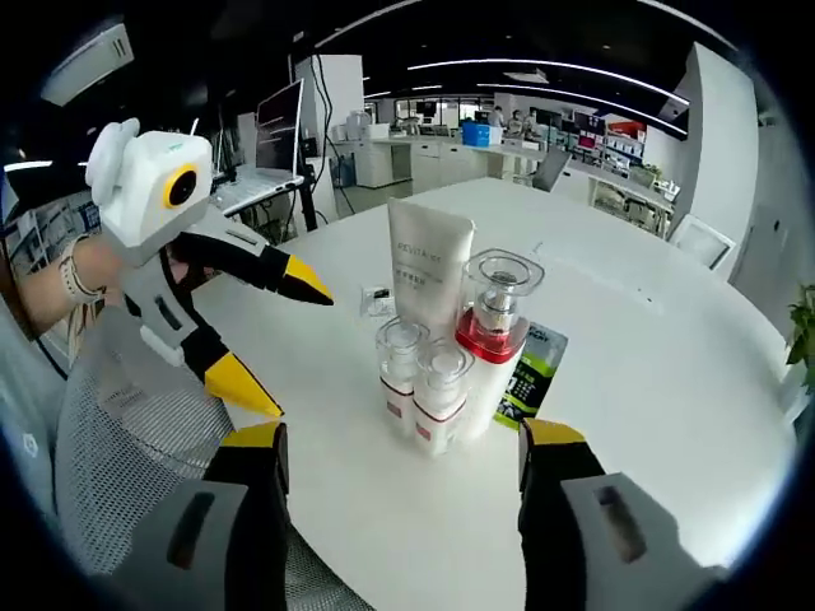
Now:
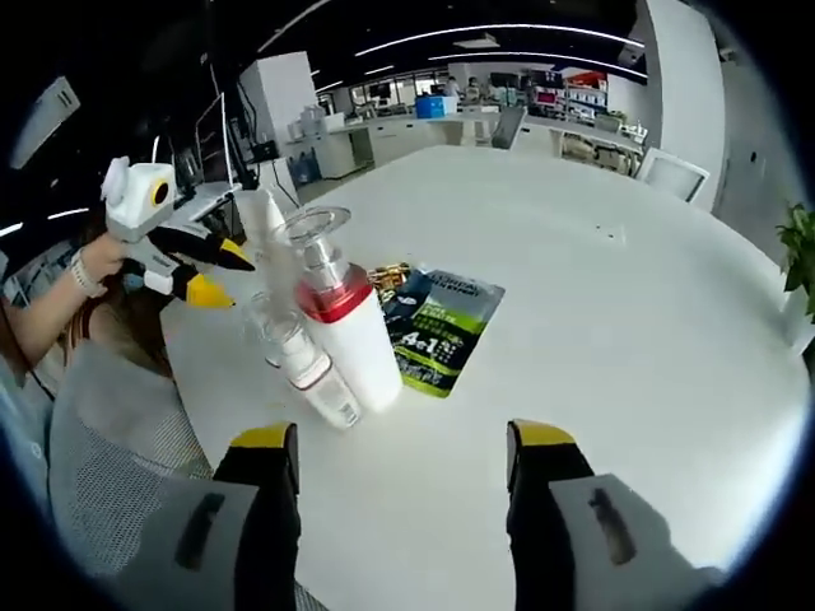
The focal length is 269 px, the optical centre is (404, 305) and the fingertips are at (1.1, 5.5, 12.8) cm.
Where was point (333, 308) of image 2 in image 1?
[503, 351]
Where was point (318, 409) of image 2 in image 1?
[435, 437]
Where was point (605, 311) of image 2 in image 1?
[644, 369]
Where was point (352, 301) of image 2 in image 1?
[516, 346]
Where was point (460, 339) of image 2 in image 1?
[534, 380]
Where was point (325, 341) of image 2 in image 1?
[481, 380]
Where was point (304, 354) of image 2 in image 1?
[457, 389]
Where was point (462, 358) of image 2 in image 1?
[538, 398]
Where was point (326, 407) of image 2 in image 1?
[443, 437]
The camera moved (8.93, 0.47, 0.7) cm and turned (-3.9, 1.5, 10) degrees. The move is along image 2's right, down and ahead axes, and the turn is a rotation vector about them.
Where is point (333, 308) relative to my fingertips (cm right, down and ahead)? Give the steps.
In image 1: (503, 351)
Lens distortion: small
Corrected for the turn = (503, 351) rotated by (3.9, -1.5, -10) degrees = (499, 315)
Shift in x = 499 - 333 = 166 px
Pixels from centre = 499 - 404 = 95 px
Depth = (focal length · move right - pixels from centre · move ahead) / shift = (269 · 8.93 - 95 · 0.7) / 166 = (2402.17 - 66.5) / 166 = 2335.67 / 166 = 14.1 cm
Right of the camera = (x - centre x) · depth / focal length = (333 - 404) · 14.1 / 269 = -3.7 cm
Down from the camera = (y - centre y) · depth / focal length = (308 - 305) · 14.1 / 269 = 0.2 cm
Offset = (right, down, depth) - fingertips = (-3.7, 0.2, 14.1) - (1.1, 5.5, 12.8) = (-4.8, -5.3, 1.3) cm
Is that point where the fingertips would close? no
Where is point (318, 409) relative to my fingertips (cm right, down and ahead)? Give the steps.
In image 1: (435, 437)
Lens distortion: too large to triangulate
Depth by eye ≈ 17.2 cm
Right of the camera ≈ -6.0 cm
Down from the camera ≈ 7.3 cm
Offset = (right, down, depth) - fingertips = (-6.0, 7.3, 17.2) - (1.1, 5.5, 12.8) = (-7.1, 1.8, 4.4) cm
Is that point where the fingertips would close? no
